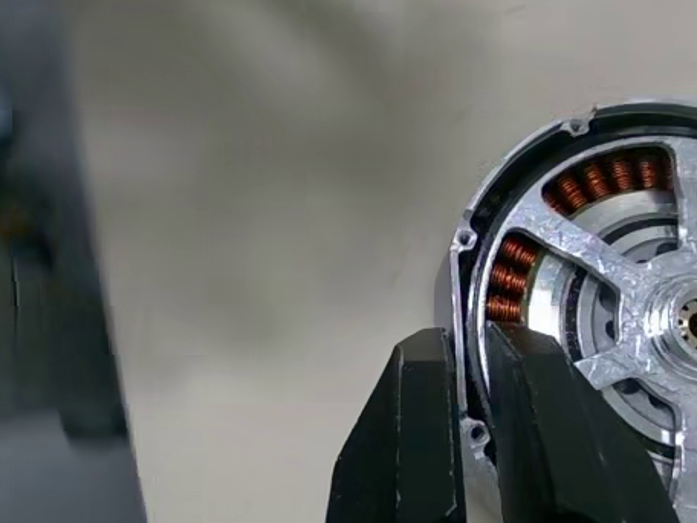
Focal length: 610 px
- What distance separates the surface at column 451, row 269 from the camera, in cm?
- 12.3 cm
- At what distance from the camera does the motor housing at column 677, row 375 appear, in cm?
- 11.1 cm
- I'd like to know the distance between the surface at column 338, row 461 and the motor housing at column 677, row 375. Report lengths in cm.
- 7.6 cm
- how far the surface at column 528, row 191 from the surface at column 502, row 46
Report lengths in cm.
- 5.1 cm
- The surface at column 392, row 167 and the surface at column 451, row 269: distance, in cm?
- 3.3 cm
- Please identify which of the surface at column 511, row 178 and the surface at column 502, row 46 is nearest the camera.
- the surface at column 511, row 178
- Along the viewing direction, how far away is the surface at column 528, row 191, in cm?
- 12.1 cm
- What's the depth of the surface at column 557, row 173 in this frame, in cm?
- 12.3 cm
